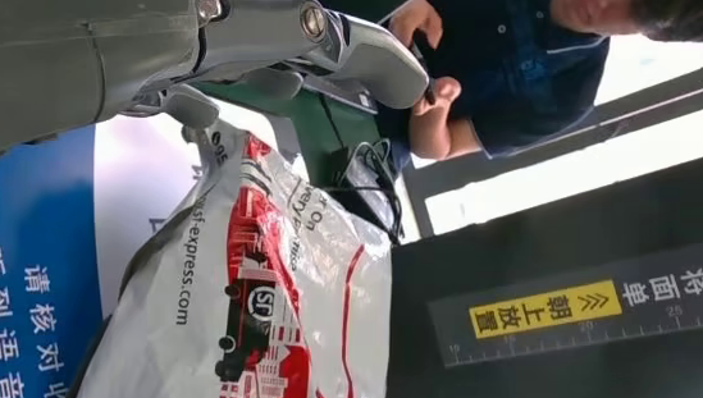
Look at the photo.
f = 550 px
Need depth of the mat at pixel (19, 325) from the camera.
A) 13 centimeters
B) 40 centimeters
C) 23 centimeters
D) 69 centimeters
C)
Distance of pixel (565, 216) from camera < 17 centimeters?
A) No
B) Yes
A)
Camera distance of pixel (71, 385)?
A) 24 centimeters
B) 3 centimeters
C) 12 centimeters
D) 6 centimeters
A)
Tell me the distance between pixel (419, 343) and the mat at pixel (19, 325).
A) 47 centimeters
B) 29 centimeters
B)
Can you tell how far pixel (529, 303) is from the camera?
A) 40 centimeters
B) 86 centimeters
A)
